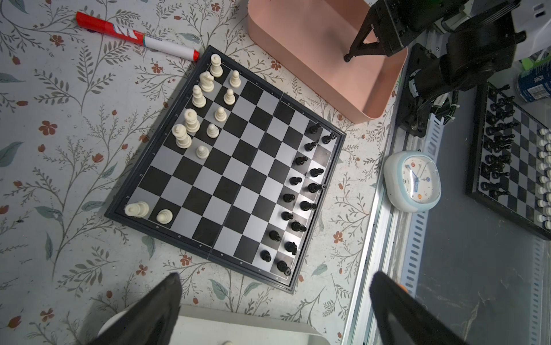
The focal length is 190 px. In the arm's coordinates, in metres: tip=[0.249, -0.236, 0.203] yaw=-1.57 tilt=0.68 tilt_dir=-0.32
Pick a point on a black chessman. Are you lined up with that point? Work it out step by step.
Black chessman: pixel (265, 255)
Where the gripper would land if lowered straight down: (241, 236)
Error right in the image ≈ 0.029 m
Error up in the image ≈ -0.021 m
Image right, in the arm's axes = (cos(yaw), sin(yaw)) = (cos(-1.57), sin(-1.57)) = (0.001, -1.000)
Image up, in the arm's axes = (-sin(yaw), cos(yaw)) = (1.000, 0.001)
Move = error right × image right + error up × image up = 0.029 × (0.001, -1.000) + (-0.021) × (1.000, 0.001) = (-0.021, -0.029) m
Goal = tip + move = (0.249, -0.236) + (-0.021, -0.029) = (0.228, -0.265) m
Length of the move = √((-0.021)² + (-0.029)²) = 0.036 m
Lined up (within 0.02 m)? 0.036 ≥ 0.02, so no
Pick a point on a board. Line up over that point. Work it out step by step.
Board: pixel (221, 193)
Where the gripper would land if lowered straight down: (241, 236)
Error right in the image ≈ -0.029 m
Error up in the image ≈ 0.053 m
Image right, in the arm's axes = (cos(yaw), sin(yaw)) = (cos(-1.57), sin(-1.57)) = (0.001, -1.000)
Image up, in the arm's axes = (-sin(yaw), cos(yaw)) = (1.000, 0.001)
Move = error right × image right + error up × image up = -0.029 × (0.001, -1.000) + 0.053 × (1.000, 0.001) = (0.053, 0.029) m
Goal = tip + move = (0.249, -0.236) + (0.053, 0.029) = (0.302, -0.207) m
Length of the move = √(0.053² + 0.029²) = 0.060 m
Already lined up (within 0.02 m)? 0.060 ≥ 0.02, so no
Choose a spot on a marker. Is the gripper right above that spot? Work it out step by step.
Marker: pixel (96, 24)
Where the gripper would land if lowered straight down: (241, 236)
Error right in the image ≈ -0.193 m
Error up in the image ≈ 0.252 m
Image right, in the arm's axes = (cos(yaw), sin(yaw)) = (cos(-1.57), sin(-1.57)) = (0.001, -1.000)
Image up, in the arm's axes = (-sin(yaw), cos(yaw)) = (1.000, 0.001)
Move = error right × image right + error up × image up = -0.193 × (0.001, -1.000) + 0.252 × (1.000, 0.001) = (0.252, 0.193) m
Goal = tip + move = (0.249, -0.236) + (0.252, 0.193) = (0.501, -0.043) m
Length of the move = √(0.252² + 0.193²) = 0.317 m
Lined up (within 0.02 m)? 0.317 ≥ 0.02, so no
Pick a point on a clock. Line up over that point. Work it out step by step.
Clock: pixel (412, 177)
Where the gripper would land if lowered straight down: (241, 236)
Error right in the image ≈ 0.301 m
Error up in the image ≈ 0.085 m
Image right, in the arm's axes = (cos(yaw), sin(yaw)) = (cos(-1.57), sin(-1.57)) = (0.001, -1.000)
Image up, in the arm's axes = (-sin(yaw), cos(yaw)) = (1.000, 0.001)
Move = error right × image right + error up × image up = 0.301 × (0.001, -1.000) + 0.085 × (1.000, 0.001) = (0.085, -0.301) m
Goal = tip + move = (0.249, -0.236) + (0.085, -0.301) = (0.334, -0.537) m
Length of the move = √(0.085² + (-0.301)²) = 0.313 m
Already lined up (within 0.02 m)? 0.313 ≥ 0.02, so no
